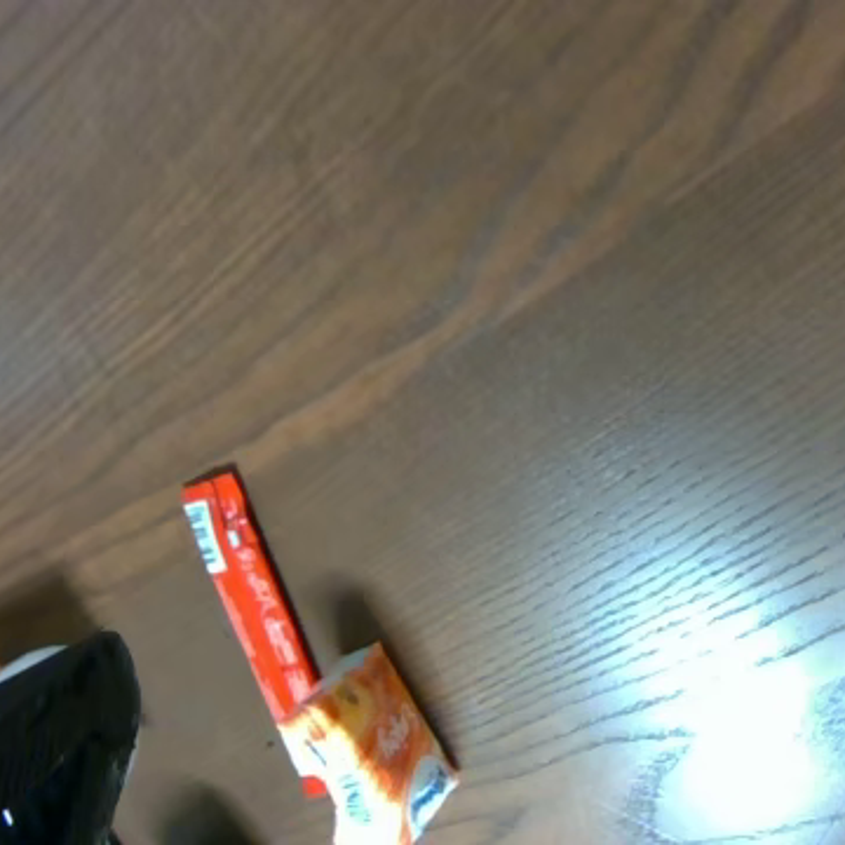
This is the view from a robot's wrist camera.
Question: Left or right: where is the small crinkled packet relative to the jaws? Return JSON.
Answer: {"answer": "left"}

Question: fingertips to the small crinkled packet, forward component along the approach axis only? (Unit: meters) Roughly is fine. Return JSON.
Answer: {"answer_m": 0.15}

